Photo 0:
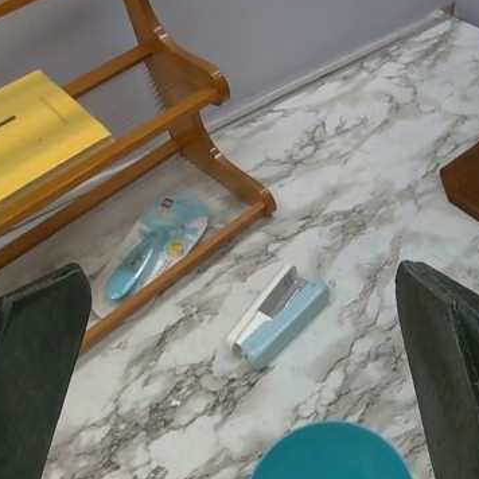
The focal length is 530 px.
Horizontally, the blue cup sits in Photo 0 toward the right.
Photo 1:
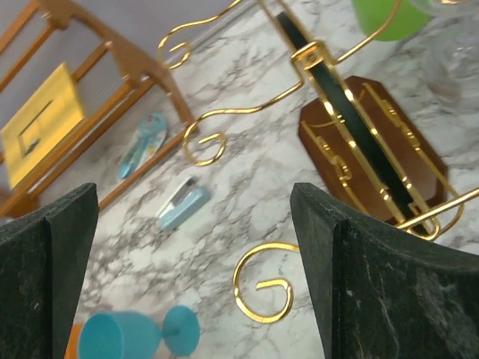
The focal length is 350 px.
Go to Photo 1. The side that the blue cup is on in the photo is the left.
